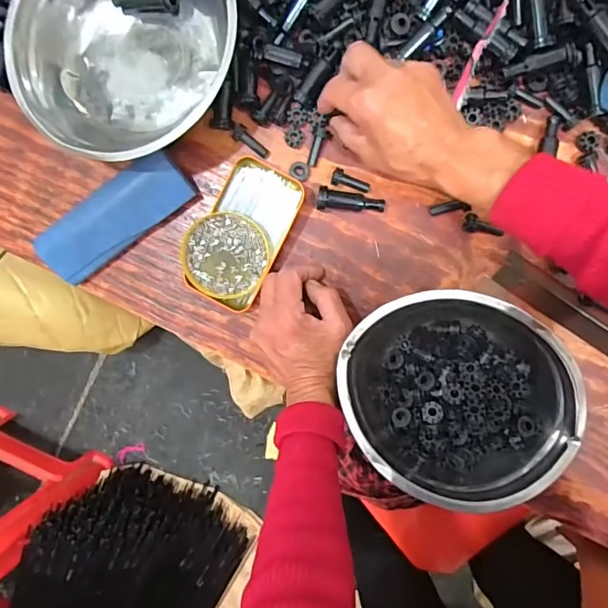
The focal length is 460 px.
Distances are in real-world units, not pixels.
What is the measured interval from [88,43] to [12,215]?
0.197 metres

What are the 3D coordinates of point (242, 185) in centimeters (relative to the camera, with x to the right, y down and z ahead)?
(-6.1, -11.9, 45.7)

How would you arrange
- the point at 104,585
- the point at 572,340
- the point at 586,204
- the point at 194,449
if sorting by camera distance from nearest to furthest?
the point at 586,204
the point at 572,340
the point at 104,585
the point at 194,449

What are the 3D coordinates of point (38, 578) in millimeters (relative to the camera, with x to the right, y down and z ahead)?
(-585, 603, 1072)

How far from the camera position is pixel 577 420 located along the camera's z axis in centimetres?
41.9

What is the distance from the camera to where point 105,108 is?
1.539ft

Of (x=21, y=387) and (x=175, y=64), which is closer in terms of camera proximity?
(x=175, y=64)

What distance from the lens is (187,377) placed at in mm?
1295

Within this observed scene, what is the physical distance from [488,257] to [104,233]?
0.382m

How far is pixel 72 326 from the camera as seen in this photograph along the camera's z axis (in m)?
1.070

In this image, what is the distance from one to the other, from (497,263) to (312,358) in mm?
208

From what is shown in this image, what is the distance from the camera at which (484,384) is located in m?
0.433

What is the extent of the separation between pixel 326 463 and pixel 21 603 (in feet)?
3.636

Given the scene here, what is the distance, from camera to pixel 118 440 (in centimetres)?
135.0

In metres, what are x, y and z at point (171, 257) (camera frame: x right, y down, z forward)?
(-0.138, -0.049, 0.482)

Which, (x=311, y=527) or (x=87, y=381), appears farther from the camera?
(x=87, y=381)

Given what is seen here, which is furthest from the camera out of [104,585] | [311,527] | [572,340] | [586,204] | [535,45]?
[104,585]

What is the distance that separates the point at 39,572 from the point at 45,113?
1.049 meters

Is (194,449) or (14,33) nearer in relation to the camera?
(14,33)

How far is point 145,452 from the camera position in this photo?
1.335 m

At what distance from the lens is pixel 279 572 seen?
0.324 m

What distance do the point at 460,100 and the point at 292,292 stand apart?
0.781 ft

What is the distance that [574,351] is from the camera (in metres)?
0.454
